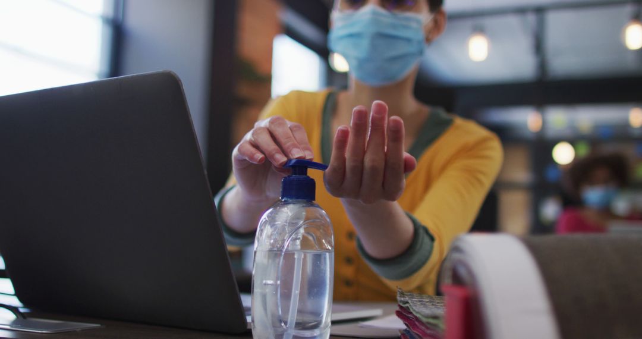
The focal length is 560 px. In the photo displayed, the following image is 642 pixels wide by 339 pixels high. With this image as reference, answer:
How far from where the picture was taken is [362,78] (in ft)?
4.34

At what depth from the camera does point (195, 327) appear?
0.63 m

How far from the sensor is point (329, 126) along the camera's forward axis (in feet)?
4.19

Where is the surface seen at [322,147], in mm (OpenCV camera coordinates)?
(3, -49, 1253)

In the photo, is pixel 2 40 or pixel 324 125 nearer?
pixel 324 125

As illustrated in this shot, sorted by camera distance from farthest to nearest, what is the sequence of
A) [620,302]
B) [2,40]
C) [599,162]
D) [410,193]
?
[599,162] > [2,40] > [410,193] > [620,302]

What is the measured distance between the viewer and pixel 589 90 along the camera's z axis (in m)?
8.10

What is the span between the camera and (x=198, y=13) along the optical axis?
3.58m

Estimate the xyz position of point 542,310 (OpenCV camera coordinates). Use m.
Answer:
(0.13, 0.08, 0.32)

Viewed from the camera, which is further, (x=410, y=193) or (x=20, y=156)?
(x=410, y=193)

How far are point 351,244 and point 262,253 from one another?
583 mm

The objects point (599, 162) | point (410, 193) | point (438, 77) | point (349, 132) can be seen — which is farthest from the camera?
point (438, 77)

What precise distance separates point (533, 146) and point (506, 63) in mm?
3812

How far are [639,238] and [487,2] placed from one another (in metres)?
5.73

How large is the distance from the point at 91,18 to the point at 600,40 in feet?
18.7

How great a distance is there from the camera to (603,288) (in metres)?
0.33

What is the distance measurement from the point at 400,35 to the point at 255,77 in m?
2.72

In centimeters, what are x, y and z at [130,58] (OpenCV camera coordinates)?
(-118, -69, 349)

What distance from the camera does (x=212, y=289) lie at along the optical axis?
1.92 ft

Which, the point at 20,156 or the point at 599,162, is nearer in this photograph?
the point at 20,156

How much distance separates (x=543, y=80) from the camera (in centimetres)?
675

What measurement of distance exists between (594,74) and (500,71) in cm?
137

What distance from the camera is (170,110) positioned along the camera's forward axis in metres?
0.55
